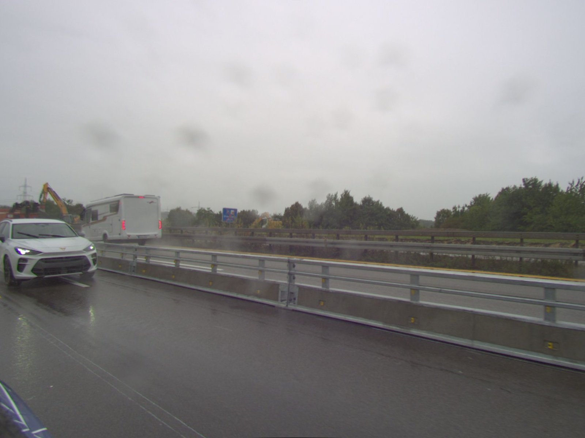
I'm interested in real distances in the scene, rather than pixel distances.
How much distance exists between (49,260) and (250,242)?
9256mm

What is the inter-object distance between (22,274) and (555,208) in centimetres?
5174

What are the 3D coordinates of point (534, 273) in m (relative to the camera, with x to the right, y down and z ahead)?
(6.77, 1.47, 10.08)

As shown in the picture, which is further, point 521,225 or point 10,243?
point 521,225

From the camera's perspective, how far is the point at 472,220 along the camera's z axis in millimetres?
65756

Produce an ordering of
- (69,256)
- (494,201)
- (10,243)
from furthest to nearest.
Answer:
(494,201)
(69,256)
(10,243)

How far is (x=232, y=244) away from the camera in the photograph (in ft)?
65.4

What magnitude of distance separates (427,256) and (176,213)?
13.6 meters

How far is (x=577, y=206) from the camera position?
43.9 m

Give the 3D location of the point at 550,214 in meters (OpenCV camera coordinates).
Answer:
(33.33, -0.51, 46.57)

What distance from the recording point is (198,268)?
11.7 metres

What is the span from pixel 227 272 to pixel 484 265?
7.85 metres

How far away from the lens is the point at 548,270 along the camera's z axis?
10.0m

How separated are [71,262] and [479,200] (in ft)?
250

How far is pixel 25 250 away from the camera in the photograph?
9.61m

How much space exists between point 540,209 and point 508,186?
450 inches

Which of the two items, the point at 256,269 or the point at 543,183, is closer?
the point at 256,269

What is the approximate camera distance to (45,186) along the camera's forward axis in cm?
7418

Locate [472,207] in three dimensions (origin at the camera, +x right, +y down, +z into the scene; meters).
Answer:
(33.95, -2.01, 68.00)

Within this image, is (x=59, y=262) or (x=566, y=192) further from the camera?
(x=566, y=192)

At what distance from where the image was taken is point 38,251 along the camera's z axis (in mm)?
9811

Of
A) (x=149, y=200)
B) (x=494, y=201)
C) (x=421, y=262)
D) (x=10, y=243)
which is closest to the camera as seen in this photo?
(x=10, y=243)

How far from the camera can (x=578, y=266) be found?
980cm
